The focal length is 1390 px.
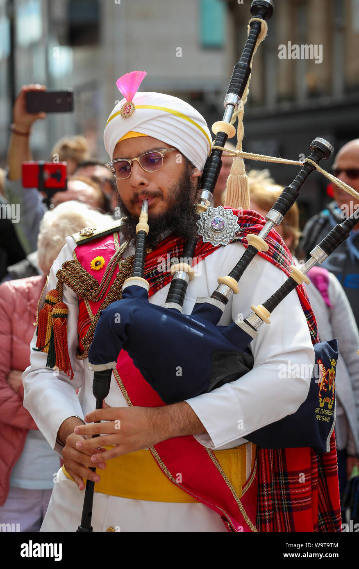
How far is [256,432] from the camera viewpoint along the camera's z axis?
4.35m

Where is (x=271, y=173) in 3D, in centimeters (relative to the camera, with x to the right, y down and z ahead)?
(207, -251, 3141)

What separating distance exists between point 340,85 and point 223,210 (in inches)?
1033

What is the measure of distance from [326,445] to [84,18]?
1614 inches

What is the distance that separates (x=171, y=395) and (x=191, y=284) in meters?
0.60

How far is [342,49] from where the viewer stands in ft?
99.8

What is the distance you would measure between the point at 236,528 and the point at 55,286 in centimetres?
117

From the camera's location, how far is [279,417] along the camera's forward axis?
13.9ft

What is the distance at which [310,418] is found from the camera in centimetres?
436

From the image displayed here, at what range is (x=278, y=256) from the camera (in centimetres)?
461

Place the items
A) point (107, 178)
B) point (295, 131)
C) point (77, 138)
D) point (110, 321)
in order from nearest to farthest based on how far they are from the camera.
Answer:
point (110, 321), point (107, 178), point (77, 138), point (295, 131)

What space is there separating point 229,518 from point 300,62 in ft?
94.5

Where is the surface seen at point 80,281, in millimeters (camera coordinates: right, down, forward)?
(-348, -11, 4855)

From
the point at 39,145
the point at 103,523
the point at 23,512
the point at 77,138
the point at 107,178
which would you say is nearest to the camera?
the point at 103,523

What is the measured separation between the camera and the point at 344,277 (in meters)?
8.43

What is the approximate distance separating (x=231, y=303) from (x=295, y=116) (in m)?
28.0

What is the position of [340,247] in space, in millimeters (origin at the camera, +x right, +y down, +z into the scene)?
(1000, -230, 8609)

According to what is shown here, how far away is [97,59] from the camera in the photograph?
44094mm

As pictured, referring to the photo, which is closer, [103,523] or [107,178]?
[103,523]

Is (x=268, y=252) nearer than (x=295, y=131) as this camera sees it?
Yes

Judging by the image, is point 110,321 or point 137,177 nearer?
point 110,321

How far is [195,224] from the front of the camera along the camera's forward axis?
15.8 feet

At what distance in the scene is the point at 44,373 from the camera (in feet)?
16.3
